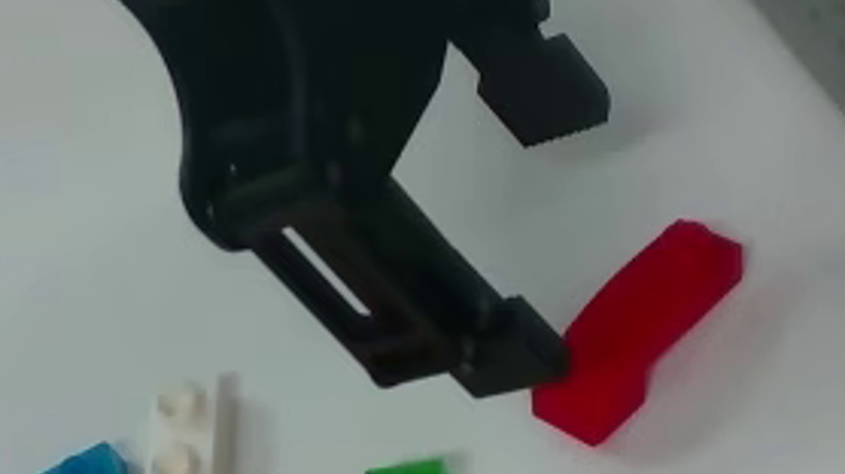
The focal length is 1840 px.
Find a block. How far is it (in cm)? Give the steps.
Position in the image: (642, 326)
Edge pixels: (557, 428), (710, 231)
Span in the image = √((710 − 557)² + (428 − 231)²) = 249 px
Physical span ≈ 4.9 cm
Depth = focal length × physical span / span in the image = 1840 × 4.9 / 249 = 36.2 cm
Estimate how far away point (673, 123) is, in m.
0.385
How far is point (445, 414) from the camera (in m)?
0.371
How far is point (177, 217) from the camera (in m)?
0.427
